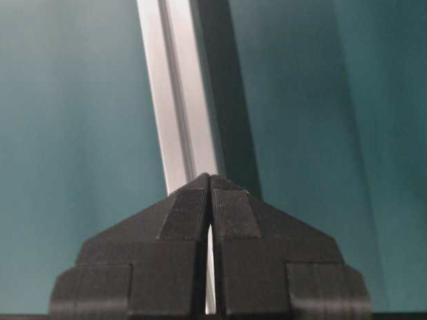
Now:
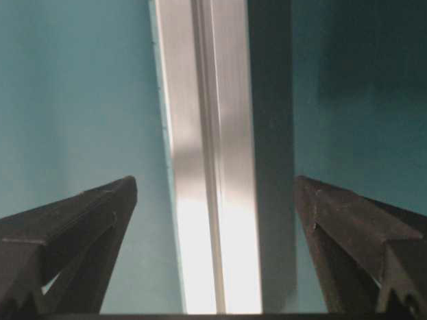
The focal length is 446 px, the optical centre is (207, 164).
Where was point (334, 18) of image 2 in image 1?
[275, 99]
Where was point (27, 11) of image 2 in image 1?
[79, 115]
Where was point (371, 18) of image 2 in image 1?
[299, 96]
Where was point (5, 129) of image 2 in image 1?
[60, 195]
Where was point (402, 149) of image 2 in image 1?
[340, 182]
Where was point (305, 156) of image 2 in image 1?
[271, 194]
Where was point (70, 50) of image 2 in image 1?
[105, 137]
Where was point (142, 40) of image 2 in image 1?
[152, 125]
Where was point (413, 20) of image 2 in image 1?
[327, 94]
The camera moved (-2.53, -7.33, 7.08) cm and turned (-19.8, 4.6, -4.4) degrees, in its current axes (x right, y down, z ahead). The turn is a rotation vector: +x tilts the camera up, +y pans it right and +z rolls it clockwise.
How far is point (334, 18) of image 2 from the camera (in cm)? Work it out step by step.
Match in image 1: (275, 99)
Lens distortion: small
Corrected for the turn = (275, 99) rotated by (19.8, -4.6, 4.4) degrees = (256, -67)
Disparity in y = -67 − 18 = -85 px
Pixels from centre = -67 − 164 = -231 px
Depth = (focal length × move down − pixels from centre × move ahead) ÷ disparity = (446 × (-7.33) − (-231) × 7.08) ÷ (-85) = (-3269.18 − (-1635.48)) ÷ (-85) = -1633.7 ÷ (-85) = 19.2 cm
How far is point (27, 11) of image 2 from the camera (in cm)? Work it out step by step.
Match in image 1: (79, 115)
Lens distortion: small
Corrected for the turn = (79, 115) rotated by (19.8, -4.6, 4.4) degrees = (33, -71)
Disparity in y = -71 − 11 = -82 px
Pixels from centre = -71 − 164 = -235 px
Depth = (focal length × move down − pixels from centre × move ahead) ÷ disparity = (446 × (-7.33) − (-235) × 7.08) ÷ (-82) = (-3269.18 − (-1663.8)) ÷ (-82) = -1605.38 ÷ (-82) = 19.6 cm
